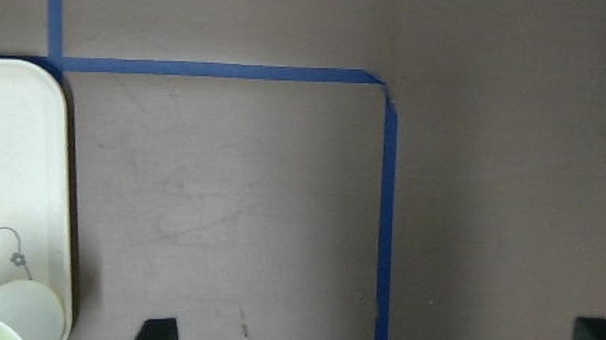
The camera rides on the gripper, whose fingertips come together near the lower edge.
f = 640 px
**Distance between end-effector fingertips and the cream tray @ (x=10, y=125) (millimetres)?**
It measures 355 mm.

